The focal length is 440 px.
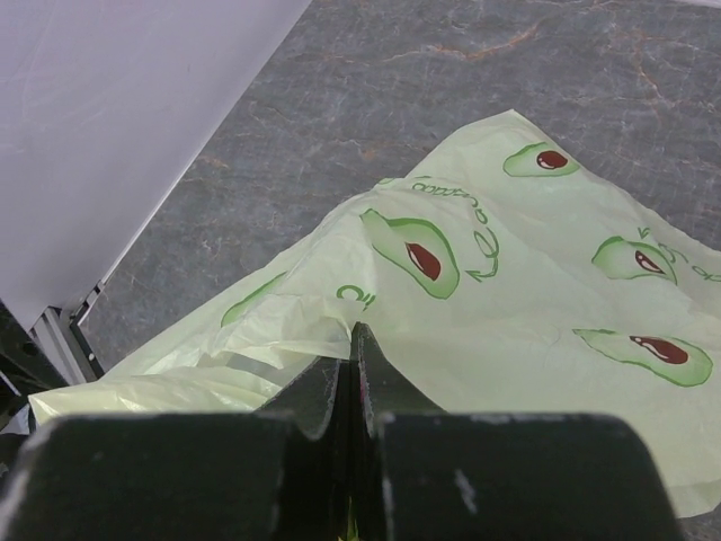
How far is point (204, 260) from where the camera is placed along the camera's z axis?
22.73 inches

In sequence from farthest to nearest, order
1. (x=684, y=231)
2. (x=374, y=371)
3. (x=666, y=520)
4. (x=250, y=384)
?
(x=684, y=231), (x=250, y=384), (x=374, y=371), (x=666, y=520)

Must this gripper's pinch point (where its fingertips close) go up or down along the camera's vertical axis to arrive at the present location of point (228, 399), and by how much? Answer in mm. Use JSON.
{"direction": "down", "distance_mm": 21}

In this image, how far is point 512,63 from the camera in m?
0.463

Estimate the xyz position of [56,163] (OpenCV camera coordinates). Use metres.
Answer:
(-0.419, -0.149, 0.605)

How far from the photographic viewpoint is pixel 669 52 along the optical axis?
15.51 inches

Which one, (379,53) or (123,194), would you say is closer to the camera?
(379,53)

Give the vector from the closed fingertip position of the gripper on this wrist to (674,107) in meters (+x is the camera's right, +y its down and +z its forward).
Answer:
(0.276, -0.163, 0.229)

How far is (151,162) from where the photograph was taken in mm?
693

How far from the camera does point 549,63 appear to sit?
44.3cm

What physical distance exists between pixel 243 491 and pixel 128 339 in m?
0.647

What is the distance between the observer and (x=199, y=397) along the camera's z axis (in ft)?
0.469

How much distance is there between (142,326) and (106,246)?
21.0cm

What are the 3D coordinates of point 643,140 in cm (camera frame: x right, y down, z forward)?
(24.9, -11.5, 38.1)

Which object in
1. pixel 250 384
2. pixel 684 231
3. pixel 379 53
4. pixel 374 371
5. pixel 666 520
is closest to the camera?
pixel 666 520

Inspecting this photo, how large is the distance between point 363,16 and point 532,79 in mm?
265

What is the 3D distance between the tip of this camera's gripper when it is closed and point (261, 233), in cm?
41.9

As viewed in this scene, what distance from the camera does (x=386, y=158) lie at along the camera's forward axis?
0.497 m

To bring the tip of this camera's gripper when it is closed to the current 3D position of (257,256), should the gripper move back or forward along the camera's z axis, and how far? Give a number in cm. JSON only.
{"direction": "forward", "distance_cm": 39.0}

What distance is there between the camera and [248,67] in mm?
674

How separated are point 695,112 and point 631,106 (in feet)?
0.158

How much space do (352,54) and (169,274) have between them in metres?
0.381

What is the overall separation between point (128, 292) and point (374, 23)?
1.645ft

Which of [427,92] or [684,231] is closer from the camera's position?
[684,231]

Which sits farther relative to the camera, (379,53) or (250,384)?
(379,53)

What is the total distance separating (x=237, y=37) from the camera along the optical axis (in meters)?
0.676

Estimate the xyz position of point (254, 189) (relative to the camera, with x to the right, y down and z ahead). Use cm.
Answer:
(-13.7, -10.7, 57.6)
